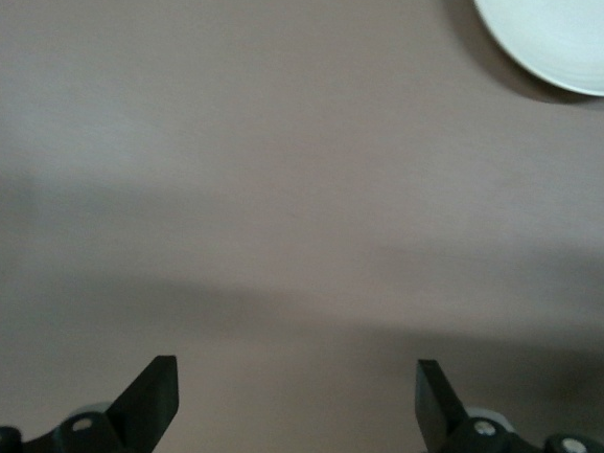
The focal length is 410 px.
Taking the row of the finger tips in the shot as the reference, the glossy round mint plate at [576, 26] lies above it.
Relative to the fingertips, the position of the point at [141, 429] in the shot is lower.
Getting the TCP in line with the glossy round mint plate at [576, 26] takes 7.4 inches right and 7.5 inches up.
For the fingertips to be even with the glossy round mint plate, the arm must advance 5.3 inches.
